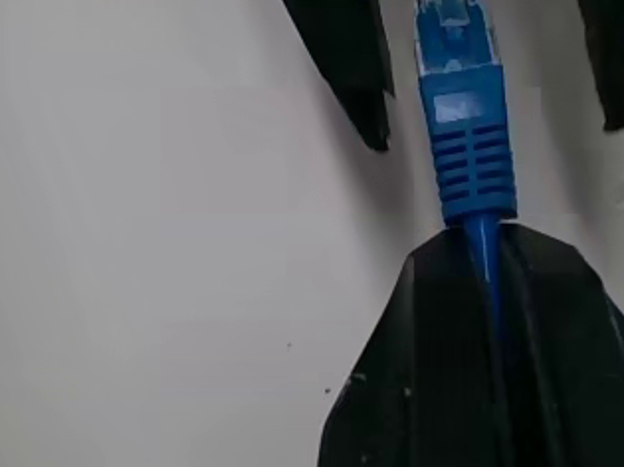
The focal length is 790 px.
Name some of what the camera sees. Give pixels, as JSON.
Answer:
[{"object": "blue ethernet cable", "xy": [466, 123]}]

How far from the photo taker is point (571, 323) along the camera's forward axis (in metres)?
0.070

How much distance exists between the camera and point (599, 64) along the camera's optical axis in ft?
0.378

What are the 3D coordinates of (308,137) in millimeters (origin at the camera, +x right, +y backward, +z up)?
(-1, -159, 20)

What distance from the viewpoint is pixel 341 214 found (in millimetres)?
153

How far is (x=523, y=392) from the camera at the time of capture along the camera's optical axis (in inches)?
2.77

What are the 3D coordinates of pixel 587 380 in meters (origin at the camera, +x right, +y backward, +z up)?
(0.023, -0.065, -0.013)

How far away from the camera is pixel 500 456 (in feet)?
0.200

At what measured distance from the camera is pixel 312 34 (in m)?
0.107

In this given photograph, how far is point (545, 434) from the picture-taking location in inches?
2.49

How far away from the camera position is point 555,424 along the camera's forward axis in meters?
0.062
